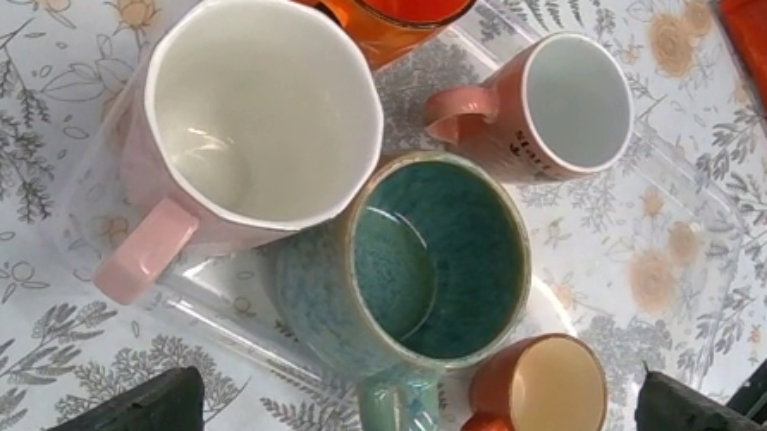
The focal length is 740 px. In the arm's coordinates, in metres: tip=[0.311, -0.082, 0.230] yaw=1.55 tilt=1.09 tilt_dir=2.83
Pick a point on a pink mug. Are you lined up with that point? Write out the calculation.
Pink mug: at (251, 133)
Where the gripper would land if lowered straight down: (185, 392)
Gap right in the image ~ 0.017 m
Gap up in the image ~ 0.115 m
Image right, in the arm's axes = (cos(yaw), sin(yaw)) = (cos(1.55), sin(1.55)) = (0.021, 1.000)
Image up, in the arm's axes = (-sin(yaw), cos(yaw)) = (-1.000, 0.021)
Move = gap right * image right + gap up * image up = 0.017 * (0.021, 1.000) + 0.115 * (-1.000, 0.021) = (-0.115, 0.019) m
Goal = tip + move = (0.311, -0.082) + (-0.115, 0.019) = (0.196, -0.063) m
Distance to move = sqrt((-0.115)**2 + 0.019**2) = 0.117 m
Lined up (within 0.02 m)? 0.117 >= 0.02, so no
